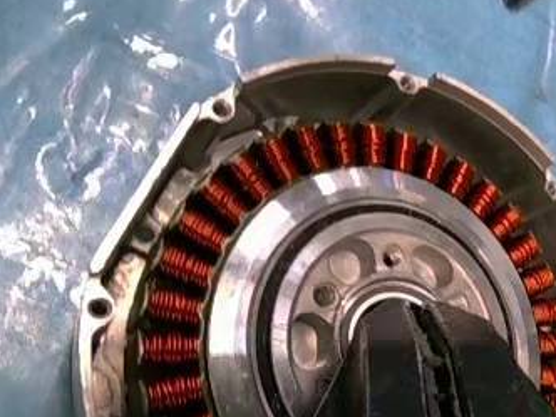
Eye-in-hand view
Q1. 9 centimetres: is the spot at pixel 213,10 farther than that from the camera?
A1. yep

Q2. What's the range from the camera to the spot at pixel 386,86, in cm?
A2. 11.1

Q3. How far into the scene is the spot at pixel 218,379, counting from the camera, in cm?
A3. 9.1

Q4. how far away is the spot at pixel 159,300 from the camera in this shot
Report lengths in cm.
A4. 9.3

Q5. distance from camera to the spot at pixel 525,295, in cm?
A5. 11.2

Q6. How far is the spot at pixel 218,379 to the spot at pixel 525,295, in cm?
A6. 5.6

